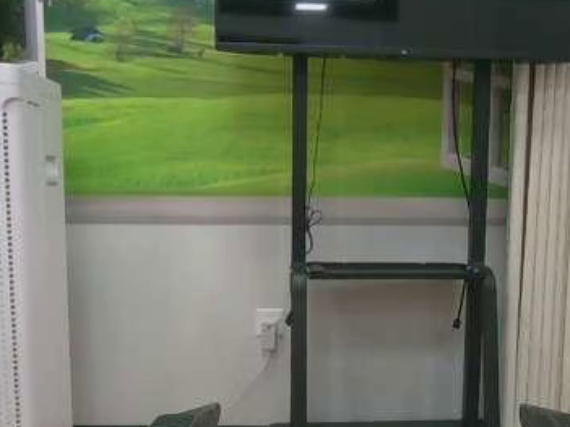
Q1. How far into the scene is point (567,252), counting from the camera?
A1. 1.767 m.

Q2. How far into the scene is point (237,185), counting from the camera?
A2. 1.938 m.

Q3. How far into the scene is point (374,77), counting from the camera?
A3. 1.906 m.

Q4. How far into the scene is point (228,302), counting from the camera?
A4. 1.958 m.

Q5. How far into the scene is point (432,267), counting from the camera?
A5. 1.820 m.

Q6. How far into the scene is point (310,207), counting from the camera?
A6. 1.934 m.

